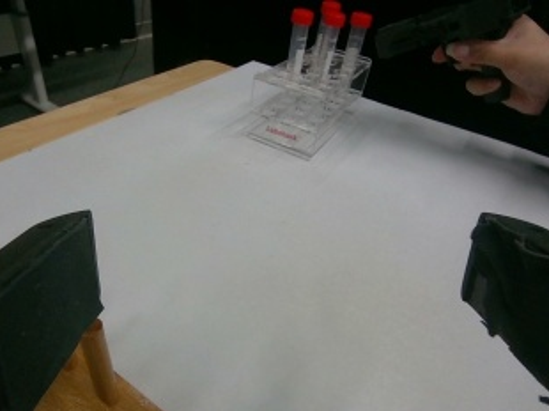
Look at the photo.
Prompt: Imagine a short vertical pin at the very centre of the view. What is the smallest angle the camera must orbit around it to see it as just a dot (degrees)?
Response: 52

